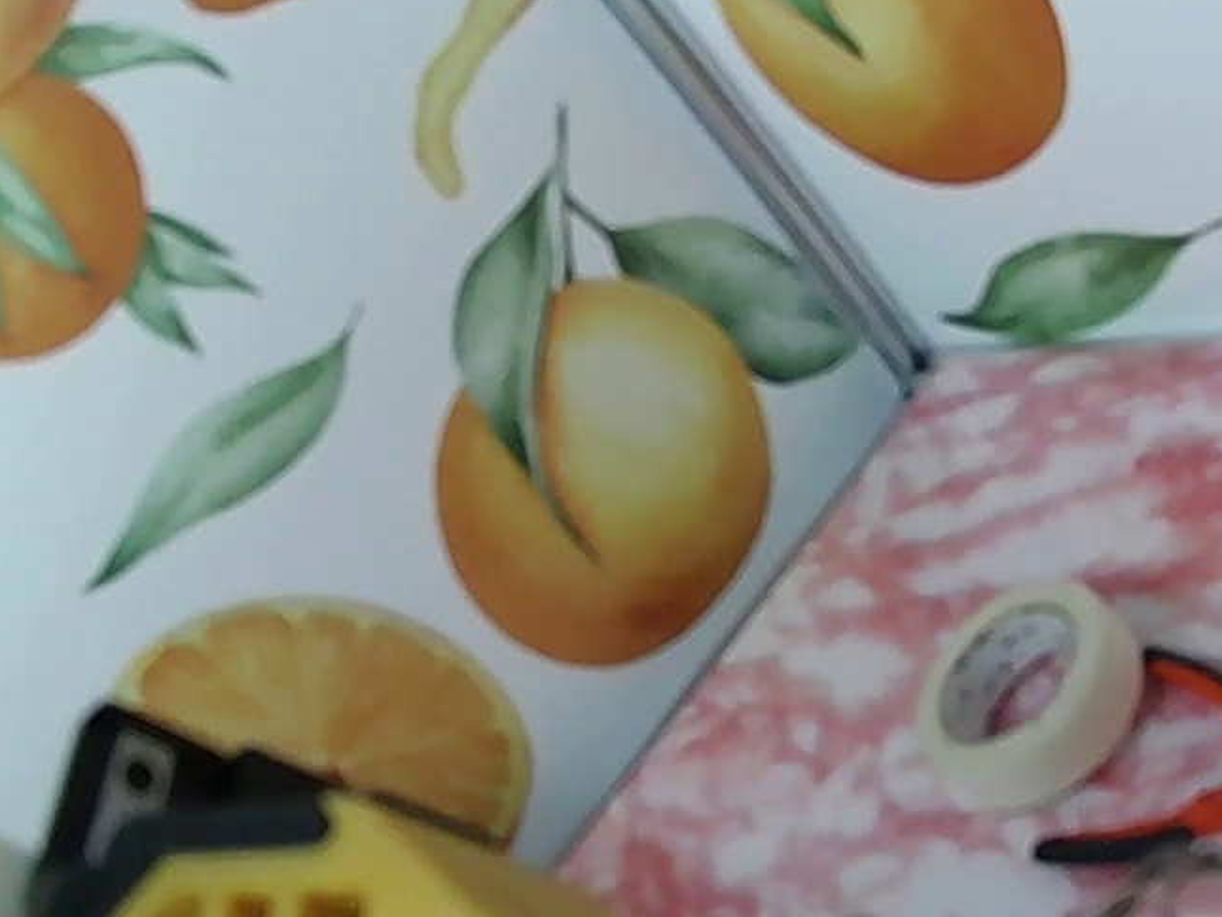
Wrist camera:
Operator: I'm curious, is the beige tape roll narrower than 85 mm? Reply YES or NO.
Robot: NO
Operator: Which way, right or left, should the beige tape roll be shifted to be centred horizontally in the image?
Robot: left
